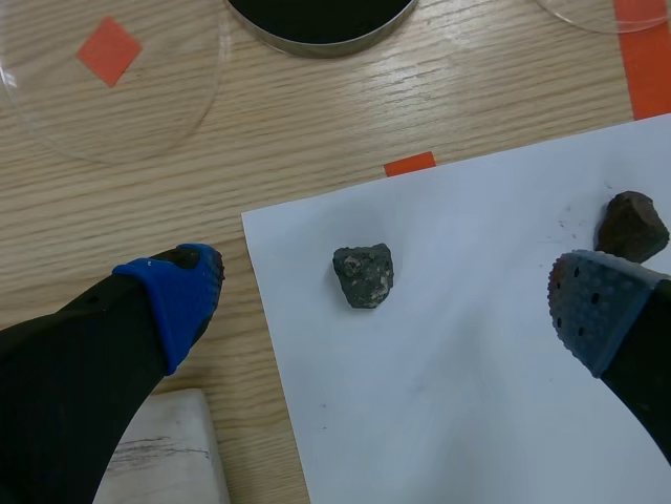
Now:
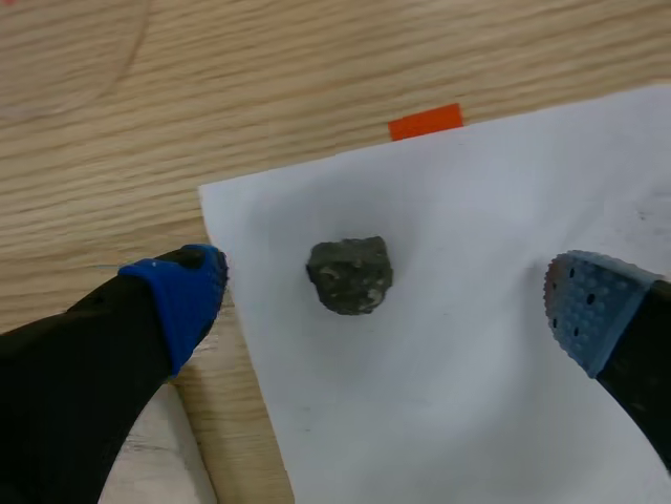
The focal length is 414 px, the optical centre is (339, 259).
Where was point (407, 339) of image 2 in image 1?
[406, 332]
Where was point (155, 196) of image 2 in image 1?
[205, 222]
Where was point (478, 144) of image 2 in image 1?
[447, 178]
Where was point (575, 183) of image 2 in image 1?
[515, 203]
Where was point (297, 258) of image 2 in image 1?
[318, 268]
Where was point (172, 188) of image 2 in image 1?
[220, 215]
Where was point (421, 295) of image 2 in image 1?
[416, 293]
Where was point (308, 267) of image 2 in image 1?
[334, 260]
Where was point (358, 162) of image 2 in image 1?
[364, 192]
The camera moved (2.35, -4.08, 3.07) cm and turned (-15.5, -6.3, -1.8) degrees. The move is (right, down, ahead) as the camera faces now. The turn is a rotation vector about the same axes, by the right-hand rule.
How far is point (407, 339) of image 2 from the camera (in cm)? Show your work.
Same point in image 1: (406, 332)
Lens distortion: small
With the camera's turn undone = (406, 332) rotated by (15.5, 6.3, 1.8) degrees = (452, 222)
Disparity in y = 222 - 339 = -117 px
Pixels from centre = 222 - 259 = -37 px
Depth = (focal length * move down - pixels from centre * move ahead) / disparity = (414 * (-4.08) - (-37) * 3.07) / (-117) = (-1689.12 - (-113.59)) / (-117) = -1575.53 / (-117) = 13.5 cm
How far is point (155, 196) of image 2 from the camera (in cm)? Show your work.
Same point in image 1: (205, 222)
Lens distortion: small
With the camera's turn undone = (205, 222) rotated by (15.5, 6.3, 1.8) degrees = (250, 102)
Disparity in x = 250 - 155 = 95 px
Pixels from centre = 250 - 339 = -89 px
Depth = (focal length * move right - pixels from centre * move ahead) / disparity = (414 * 2.35 - (-89) * 3.07) / 95 = (972.9 - (-273.23)) / 95 = 1246.13 / 95 = 13.1 cm
